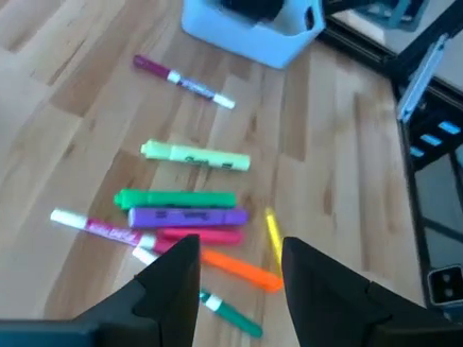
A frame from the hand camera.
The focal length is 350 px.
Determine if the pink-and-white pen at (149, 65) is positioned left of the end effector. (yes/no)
Yes

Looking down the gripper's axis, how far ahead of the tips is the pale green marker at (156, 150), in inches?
Roughly 9.9 in

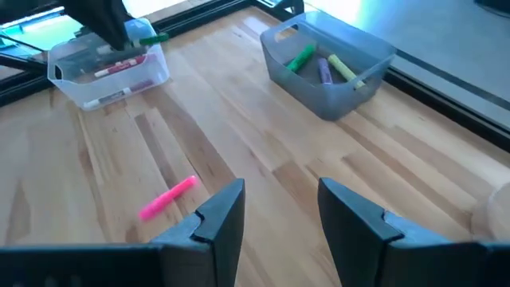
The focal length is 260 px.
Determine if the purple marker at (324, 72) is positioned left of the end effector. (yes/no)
No

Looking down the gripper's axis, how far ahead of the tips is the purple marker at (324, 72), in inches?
Roughly 15.1 in

